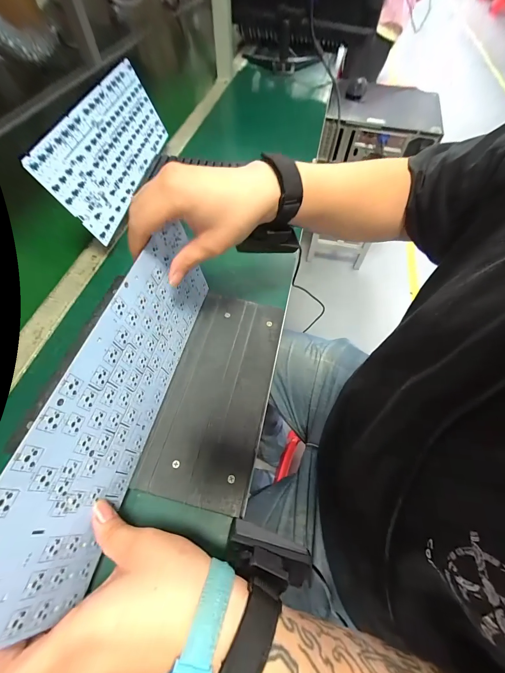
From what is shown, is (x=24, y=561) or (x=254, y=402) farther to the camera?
(x=254, y=402)

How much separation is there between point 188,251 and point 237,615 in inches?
10.98

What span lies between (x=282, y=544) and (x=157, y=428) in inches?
6.43

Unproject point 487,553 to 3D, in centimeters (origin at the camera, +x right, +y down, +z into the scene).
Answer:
(12.7, 11.7, 14.7)

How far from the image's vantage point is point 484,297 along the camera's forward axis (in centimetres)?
19.0

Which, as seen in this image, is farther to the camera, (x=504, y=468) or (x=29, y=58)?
(x=29, y=58)

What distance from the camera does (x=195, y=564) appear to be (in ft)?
0.63

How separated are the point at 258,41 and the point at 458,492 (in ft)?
4.68

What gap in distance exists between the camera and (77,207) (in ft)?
1.23

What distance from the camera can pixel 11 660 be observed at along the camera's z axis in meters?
0.16

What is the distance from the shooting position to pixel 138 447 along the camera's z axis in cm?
27.1

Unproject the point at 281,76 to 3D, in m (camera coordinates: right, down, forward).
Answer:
(0.089, -0.788, 0.821)

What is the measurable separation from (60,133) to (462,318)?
0.51m

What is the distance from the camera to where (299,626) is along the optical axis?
0.617 feet

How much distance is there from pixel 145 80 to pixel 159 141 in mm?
1374

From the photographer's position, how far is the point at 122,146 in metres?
0.46

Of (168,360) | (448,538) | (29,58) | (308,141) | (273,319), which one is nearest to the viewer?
(448,538)

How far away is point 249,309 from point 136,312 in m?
0.16

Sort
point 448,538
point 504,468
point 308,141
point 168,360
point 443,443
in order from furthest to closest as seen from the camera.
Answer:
point 308,141 > point 168,360 > point 443,443 > point 448,538 > point 504,468

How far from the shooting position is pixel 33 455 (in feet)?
0.56

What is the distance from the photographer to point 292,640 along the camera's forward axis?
17.7cm

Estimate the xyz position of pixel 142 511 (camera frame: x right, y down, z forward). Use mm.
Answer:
(-107, 171, 264)

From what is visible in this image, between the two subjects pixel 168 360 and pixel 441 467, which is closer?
pixel 441 467
